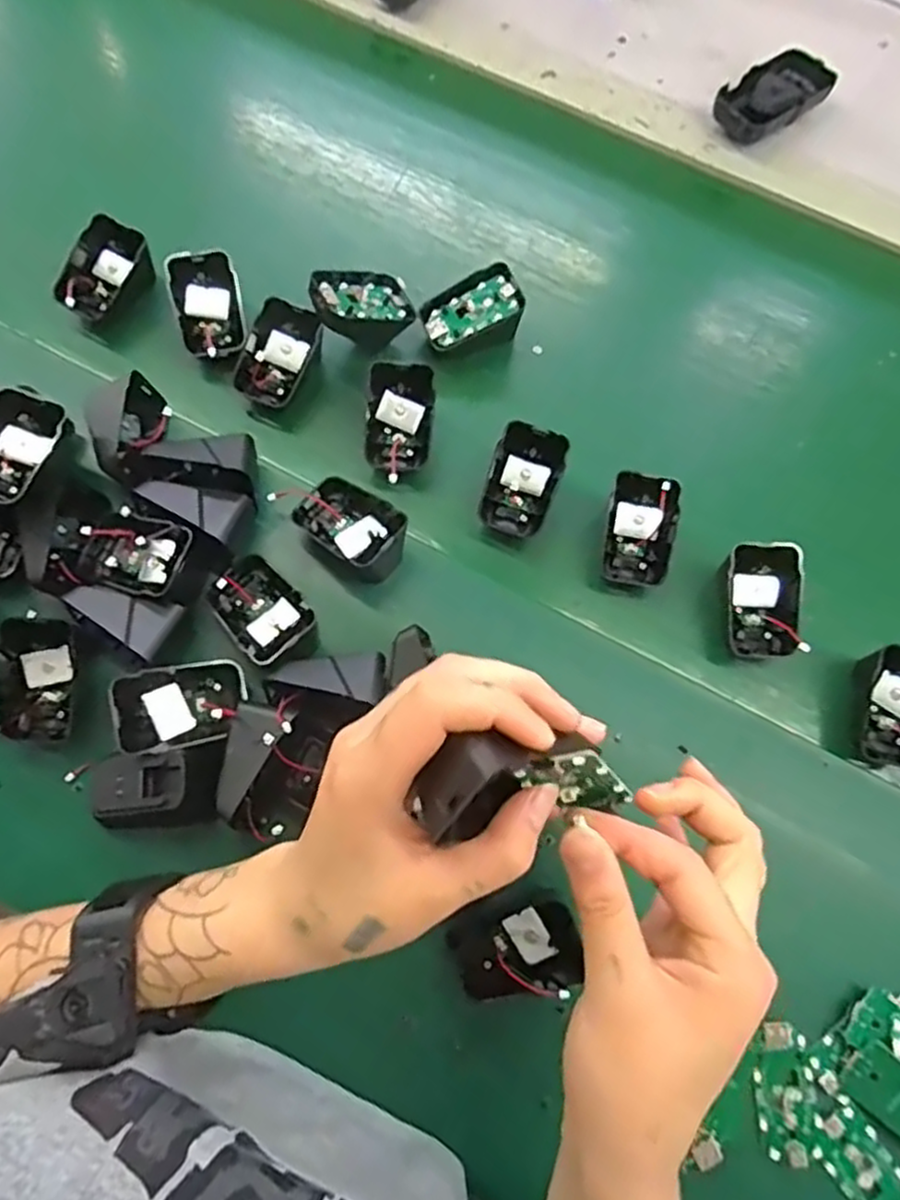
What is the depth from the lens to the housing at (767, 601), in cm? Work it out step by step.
Edges: (767, 543), (767, 659)
Actual size across the view ≈ 7.2 cm
Apparent size = 659 − 543 = 116 px
Focal length ≈ 720 px
Depth = focal length × actual size ÷ apparent size = 720 × 7.2 ÷ 116 = 44.7 cm
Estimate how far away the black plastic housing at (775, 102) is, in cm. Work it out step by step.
Edges: (721, 128), (822, 61)
Actual size across the view ≈ 10.0 cm
Apparent size = √((822 − 721)² + (128 − 61)²) = 121 px
Depth = focal length × actual size ÷ apparent size = 720 × 10.0 ÷ 121 = 59.5 cm
